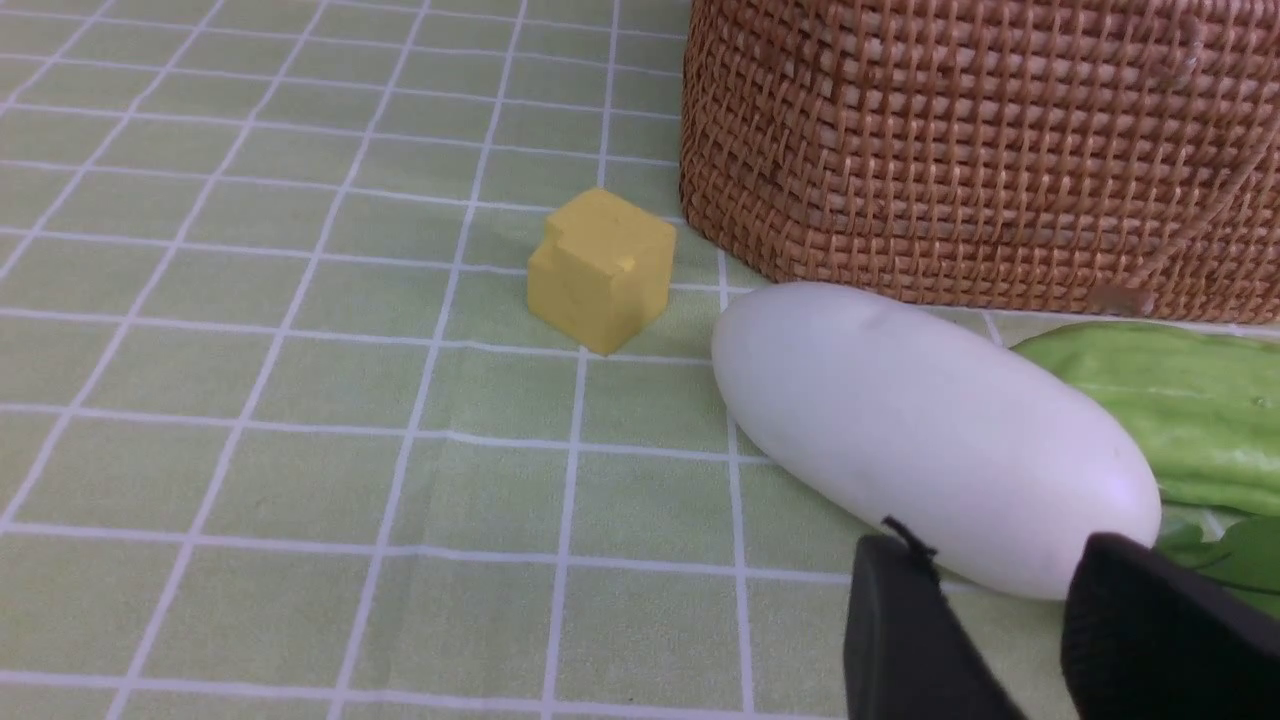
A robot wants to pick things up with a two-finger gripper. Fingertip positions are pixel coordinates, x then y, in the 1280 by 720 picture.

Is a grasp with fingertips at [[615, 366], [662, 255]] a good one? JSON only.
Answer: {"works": false, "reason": "blocked"}

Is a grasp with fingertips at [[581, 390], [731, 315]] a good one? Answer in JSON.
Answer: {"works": false, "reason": "slips"}

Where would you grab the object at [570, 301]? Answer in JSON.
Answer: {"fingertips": [[534, 338], [686, 275]]}

